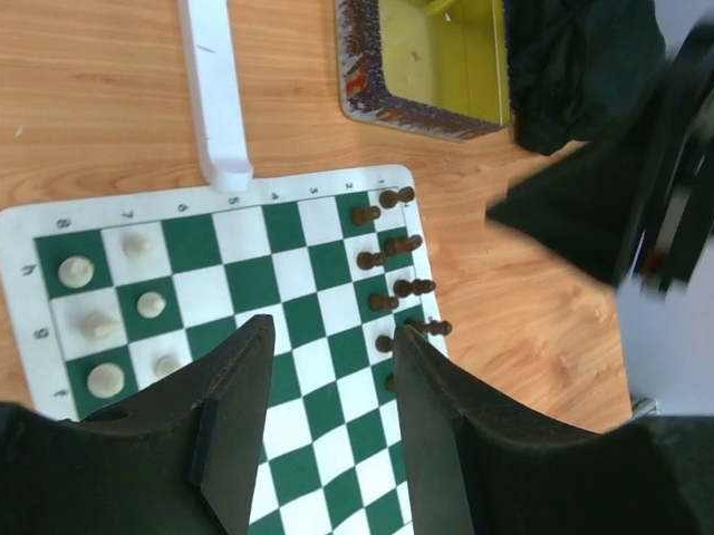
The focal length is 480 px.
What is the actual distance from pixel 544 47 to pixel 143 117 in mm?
423

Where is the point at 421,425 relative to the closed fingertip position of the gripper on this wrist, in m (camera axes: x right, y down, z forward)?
(0.021, 0.012, -0.052)

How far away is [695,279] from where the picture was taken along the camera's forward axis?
67.6 cm

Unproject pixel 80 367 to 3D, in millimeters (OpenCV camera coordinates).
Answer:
(-166, 60, 279)

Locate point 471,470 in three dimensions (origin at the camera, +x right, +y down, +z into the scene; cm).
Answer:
(1.5, 2.6, 6.2)

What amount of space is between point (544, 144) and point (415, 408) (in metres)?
0.529

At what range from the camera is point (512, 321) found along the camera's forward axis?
21.44 inches

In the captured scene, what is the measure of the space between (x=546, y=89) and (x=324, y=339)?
36.5cm

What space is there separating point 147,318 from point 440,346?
0.273 m

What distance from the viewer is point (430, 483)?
0.285 ft

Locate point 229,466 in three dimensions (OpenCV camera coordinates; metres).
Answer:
(-0.024, 0.038, 0.090)

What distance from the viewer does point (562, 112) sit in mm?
531

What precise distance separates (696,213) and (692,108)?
0.039 meters

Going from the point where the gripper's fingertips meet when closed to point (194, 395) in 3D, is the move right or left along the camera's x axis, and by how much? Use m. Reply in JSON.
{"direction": "left", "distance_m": 0.021}

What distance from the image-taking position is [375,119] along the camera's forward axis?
42.6 centimetres

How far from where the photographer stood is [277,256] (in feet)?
1.201

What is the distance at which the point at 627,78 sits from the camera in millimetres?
527

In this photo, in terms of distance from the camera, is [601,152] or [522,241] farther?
[522,241]

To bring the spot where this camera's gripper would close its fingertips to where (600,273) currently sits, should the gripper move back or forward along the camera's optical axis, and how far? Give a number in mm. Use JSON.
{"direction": "forward", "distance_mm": 81}

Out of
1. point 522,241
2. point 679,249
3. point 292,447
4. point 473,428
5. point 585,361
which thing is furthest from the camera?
point 585,361

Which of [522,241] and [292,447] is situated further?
[522,241]

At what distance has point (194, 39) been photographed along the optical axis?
0.319m

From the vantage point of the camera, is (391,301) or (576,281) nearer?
(391,301)

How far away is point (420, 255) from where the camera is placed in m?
0.462

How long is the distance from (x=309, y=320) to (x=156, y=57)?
218 mm

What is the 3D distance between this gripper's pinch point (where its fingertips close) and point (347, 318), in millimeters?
255

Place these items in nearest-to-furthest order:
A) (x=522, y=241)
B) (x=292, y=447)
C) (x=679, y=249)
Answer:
(x=679, y=249) < (x=292, y=447) < (x=522, y=241)
